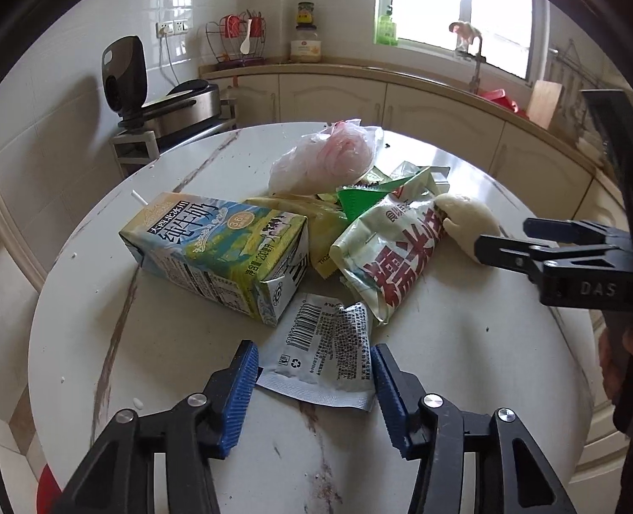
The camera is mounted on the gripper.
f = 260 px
Seen from the camera, the table seen at column 484, row 368 lies at a depth of 15.0 cm.
Seen from the camera, the surface at column 367, row 494 lies at a depth of 9.7 cm.
The surface at column 265, row 491 is at a depth of 9.7 cm.
Between the flat grey sachet seen at column 323, row 359 and the surface at column 166, row 135, the more distant from the lens is the surface at column 166, row 135.
Judging by eye, the milk carton seen at column 219, row 254 is 15.5 cm from the camera.
